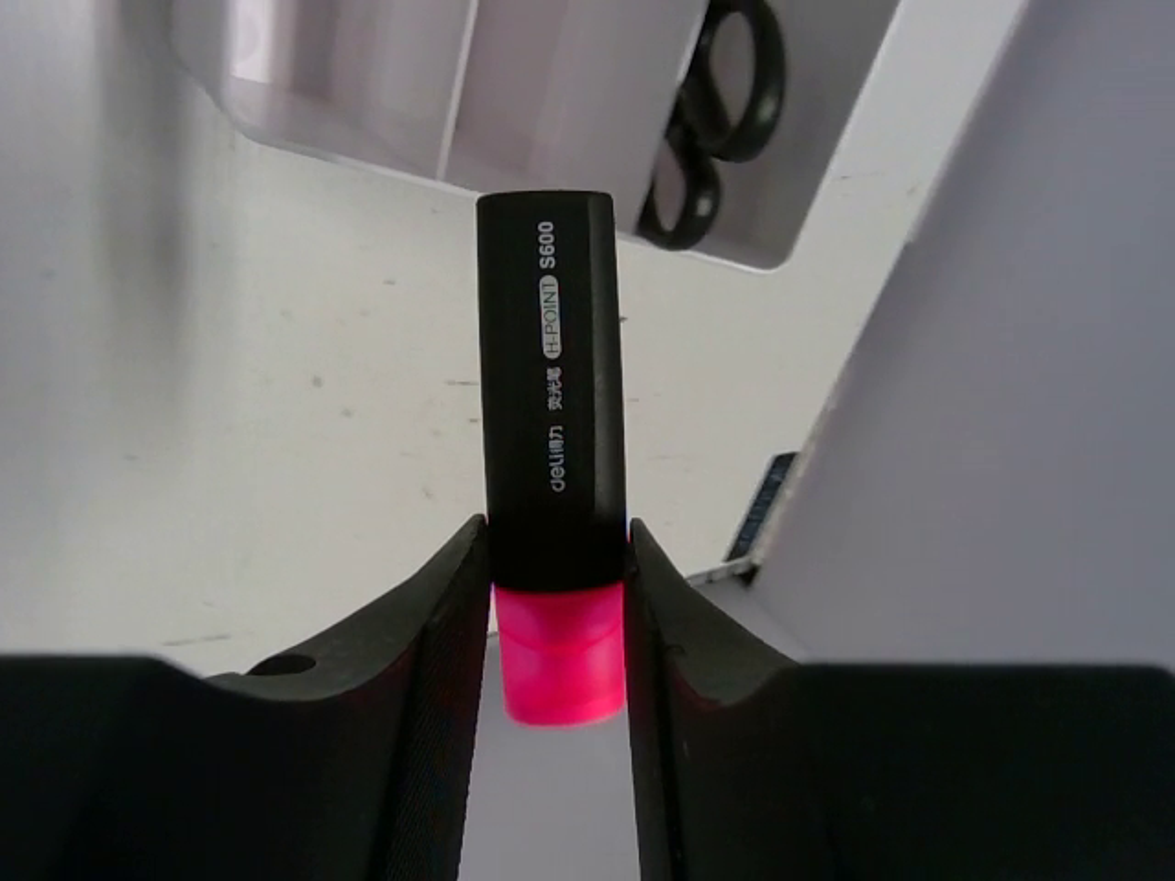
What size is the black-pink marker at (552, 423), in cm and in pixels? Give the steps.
Real span ≈ 10.1 cm
Opposite edges: (544, 191), (564, 723)
Span in the image = √((564 - 544)² + (723 - 191)²) = 532 px
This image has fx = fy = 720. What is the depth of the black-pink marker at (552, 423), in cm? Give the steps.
Depth = focal length · real span / span in the image = 720 · 10.1 / 532 = 13.7 cm
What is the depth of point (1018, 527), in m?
0.494
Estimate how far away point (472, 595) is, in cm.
11.0
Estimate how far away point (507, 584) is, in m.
0.138
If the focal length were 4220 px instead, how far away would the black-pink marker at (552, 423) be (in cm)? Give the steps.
Depth = focal length · real span / span in the image = 4220 · 10.1 / 532 = 80.1 cm
